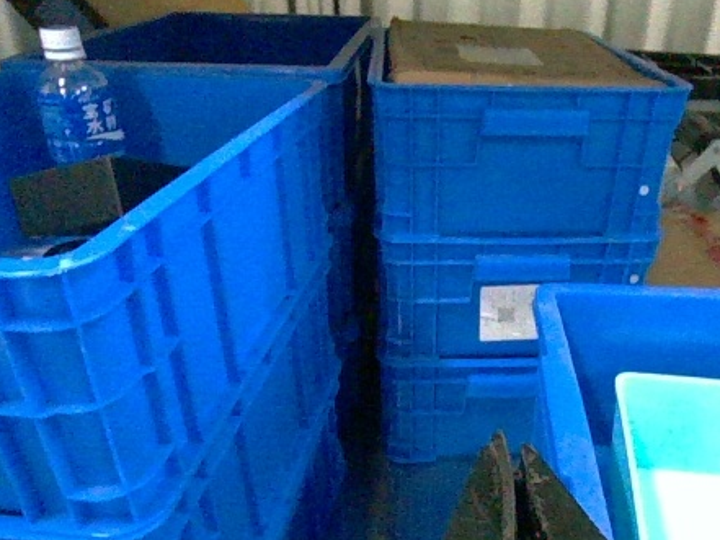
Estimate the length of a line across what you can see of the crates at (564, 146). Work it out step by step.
Actual size ~ 29.6 cm
Endpoints: (376, 137), (668, 151)
Size in pixels = sqrt((668 - 376)**2 + (151 - 137)**2) = 292 px
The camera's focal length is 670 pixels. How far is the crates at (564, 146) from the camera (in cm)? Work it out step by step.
Depth = focal length * actual size / size in pixels = 670 * 29.6 / 292 = 67.9 cm
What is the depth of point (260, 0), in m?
1.530
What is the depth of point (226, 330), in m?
0.440
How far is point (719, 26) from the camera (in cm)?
165.9
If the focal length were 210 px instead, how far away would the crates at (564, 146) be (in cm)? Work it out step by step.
Depth = focal length * actual size / size in pixels = 210 * 29.6 / 292 = 21.3 cm
